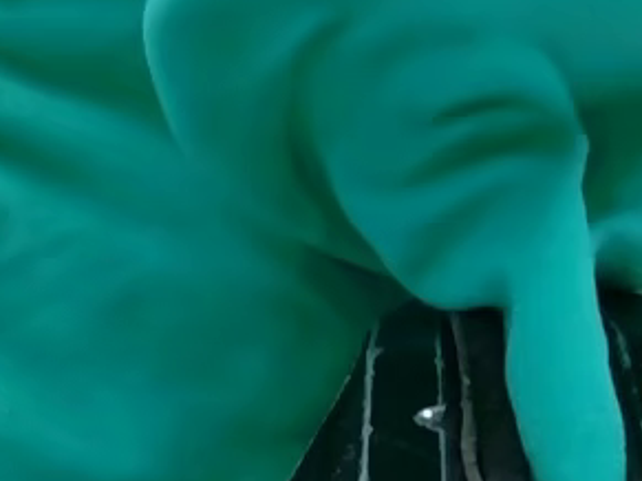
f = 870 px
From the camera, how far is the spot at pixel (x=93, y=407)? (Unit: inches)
Approx. 3.5 inches.
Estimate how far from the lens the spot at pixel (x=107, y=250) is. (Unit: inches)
Approx. 3.6 inches.
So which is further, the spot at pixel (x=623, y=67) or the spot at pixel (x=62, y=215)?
The spot at pixel (x=62, y=215).
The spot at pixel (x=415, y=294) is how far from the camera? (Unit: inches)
Approx. 3.0 inches.
